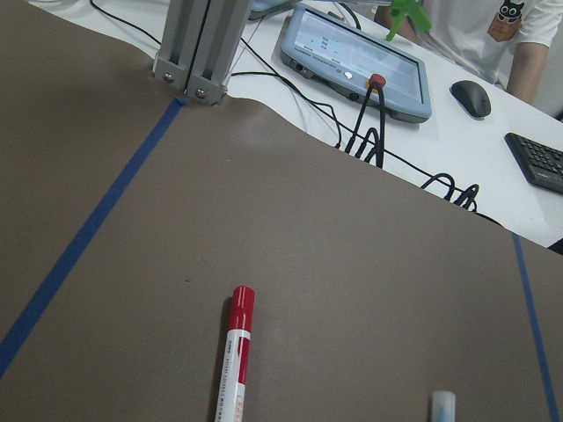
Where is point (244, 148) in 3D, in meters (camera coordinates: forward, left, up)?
(0.385, 0.035, 0.061)

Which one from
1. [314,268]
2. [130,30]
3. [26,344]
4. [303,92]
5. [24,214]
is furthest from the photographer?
[303,92]

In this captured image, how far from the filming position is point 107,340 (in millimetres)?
240

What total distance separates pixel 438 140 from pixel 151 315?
2.179 feet

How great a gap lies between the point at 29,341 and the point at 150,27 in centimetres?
54.8

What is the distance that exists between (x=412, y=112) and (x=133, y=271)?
0.607 meters

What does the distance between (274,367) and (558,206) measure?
0.765 metres

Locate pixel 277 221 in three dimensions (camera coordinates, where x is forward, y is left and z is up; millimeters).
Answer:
(347, 3, -7)

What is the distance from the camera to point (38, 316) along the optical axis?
0.233 m

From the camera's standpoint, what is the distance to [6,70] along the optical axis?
33.0cm

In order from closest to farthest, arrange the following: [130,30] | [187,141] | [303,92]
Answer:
[187,141], [130,30], [303,92]

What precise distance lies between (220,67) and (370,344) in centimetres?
27.0

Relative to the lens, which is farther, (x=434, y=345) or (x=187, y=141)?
(x=187, y=141)

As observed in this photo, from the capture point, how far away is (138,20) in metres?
0.631

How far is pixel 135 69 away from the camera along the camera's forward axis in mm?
388

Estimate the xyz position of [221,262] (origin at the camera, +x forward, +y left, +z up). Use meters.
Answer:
(0.302, 0.045, -0.037)

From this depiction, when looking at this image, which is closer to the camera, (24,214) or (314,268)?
(24,214)

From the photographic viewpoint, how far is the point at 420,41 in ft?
4.174

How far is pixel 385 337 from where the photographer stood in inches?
12.60

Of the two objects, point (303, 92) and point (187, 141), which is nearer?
point (187, 141)

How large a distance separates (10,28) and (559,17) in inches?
53.03

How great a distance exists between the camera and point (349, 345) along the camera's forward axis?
0.302 meters

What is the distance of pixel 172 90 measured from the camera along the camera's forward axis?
38.8cm
